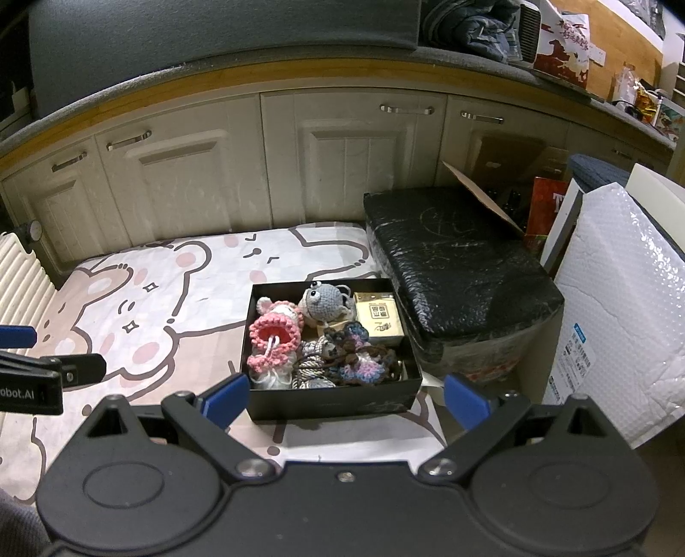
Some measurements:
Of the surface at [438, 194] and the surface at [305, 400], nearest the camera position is the surface at [305, 400].
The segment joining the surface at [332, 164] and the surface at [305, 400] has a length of 427 millimetres.
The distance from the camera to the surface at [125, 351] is 396 millimetres.
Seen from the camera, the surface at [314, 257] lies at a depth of 567 millimetres.
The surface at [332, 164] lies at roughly 555 millimetres from the camera.
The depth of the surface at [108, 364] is 375 millimetres.
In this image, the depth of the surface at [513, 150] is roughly 554 millimetres.
